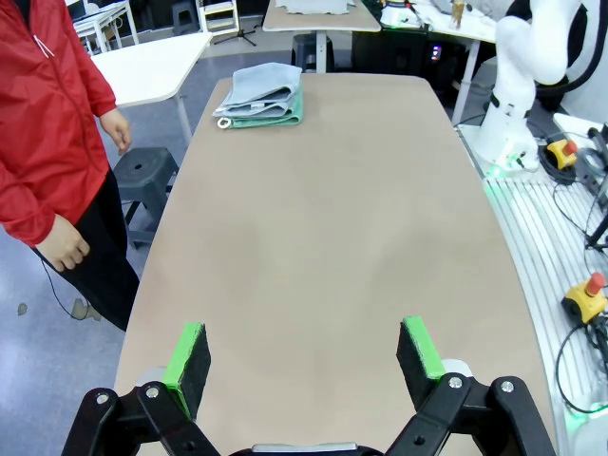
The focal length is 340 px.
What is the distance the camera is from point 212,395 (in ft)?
1.270

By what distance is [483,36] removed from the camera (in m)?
1.512

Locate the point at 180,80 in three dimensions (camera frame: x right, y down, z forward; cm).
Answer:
(-38.1, -48.1, 95.8)

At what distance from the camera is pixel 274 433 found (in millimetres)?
358

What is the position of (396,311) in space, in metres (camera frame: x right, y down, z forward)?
(0.129, 0.106, 0.455)

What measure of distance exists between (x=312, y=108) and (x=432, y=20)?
4.749 ft

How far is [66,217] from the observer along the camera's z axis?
0.580m

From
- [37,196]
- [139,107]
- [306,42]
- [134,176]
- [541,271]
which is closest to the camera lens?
[37,196]

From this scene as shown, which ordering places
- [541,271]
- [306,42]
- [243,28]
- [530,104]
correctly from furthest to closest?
1. [243,28]
2. [306,42]
3. [530,104]
4. [541,271]

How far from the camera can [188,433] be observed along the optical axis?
0.245 ft

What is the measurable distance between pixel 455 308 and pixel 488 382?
0.119m

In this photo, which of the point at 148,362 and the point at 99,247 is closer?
the point at 148,362

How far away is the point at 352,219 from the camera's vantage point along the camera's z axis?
0.559 metres

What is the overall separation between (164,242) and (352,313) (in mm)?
322

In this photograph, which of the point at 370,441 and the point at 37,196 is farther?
the point at 37,196

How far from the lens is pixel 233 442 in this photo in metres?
0.350

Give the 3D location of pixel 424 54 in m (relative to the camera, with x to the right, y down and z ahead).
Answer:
(0.695, -1.030, 1.709)

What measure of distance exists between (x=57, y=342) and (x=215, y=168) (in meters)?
1.367

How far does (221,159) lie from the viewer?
67.2cm

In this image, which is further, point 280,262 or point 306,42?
point 306,42

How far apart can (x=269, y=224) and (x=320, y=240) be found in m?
0.089

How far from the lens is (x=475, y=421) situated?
0.090 metres

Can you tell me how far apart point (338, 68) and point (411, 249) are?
8.100 ft
